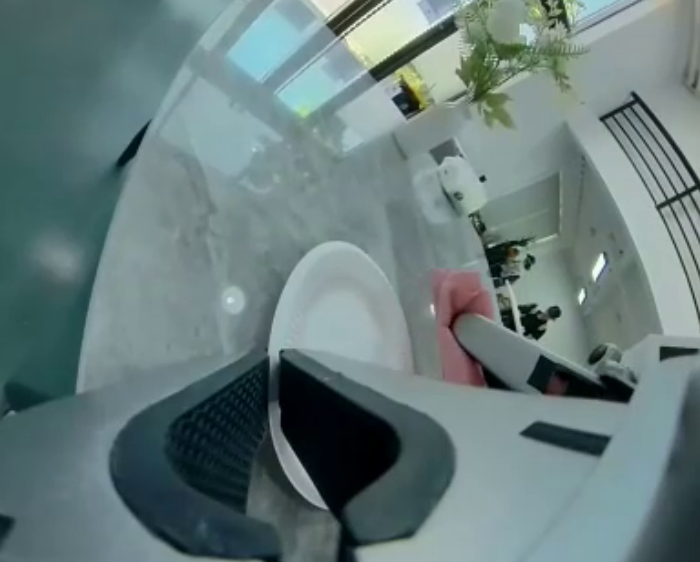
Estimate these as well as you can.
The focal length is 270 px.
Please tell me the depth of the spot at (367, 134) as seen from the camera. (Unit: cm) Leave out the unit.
32.3
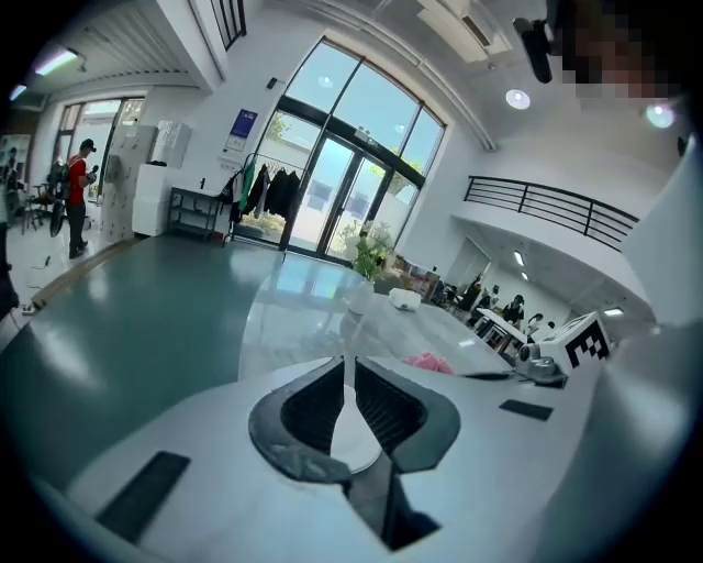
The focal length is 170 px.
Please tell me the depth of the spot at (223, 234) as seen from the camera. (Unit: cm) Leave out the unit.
235.2
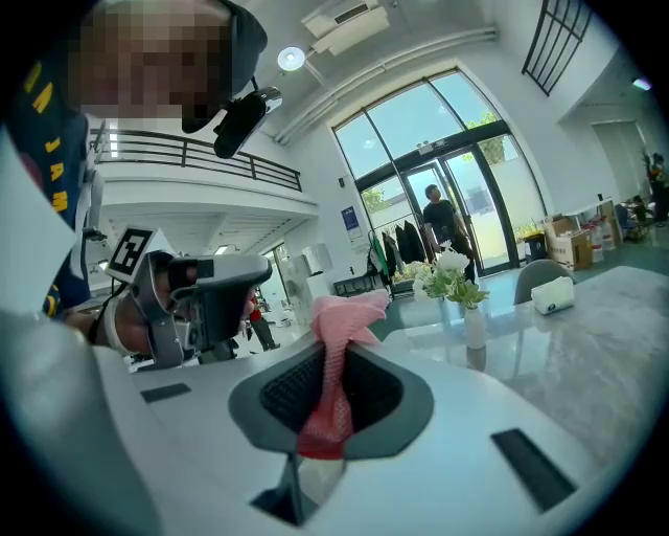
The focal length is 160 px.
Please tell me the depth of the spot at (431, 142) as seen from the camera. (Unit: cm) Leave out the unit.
239.4
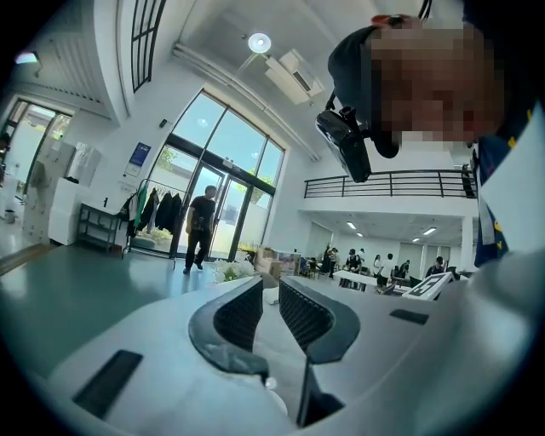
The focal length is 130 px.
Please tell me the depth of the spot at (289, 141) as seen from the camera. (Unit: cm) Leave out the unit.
453.4
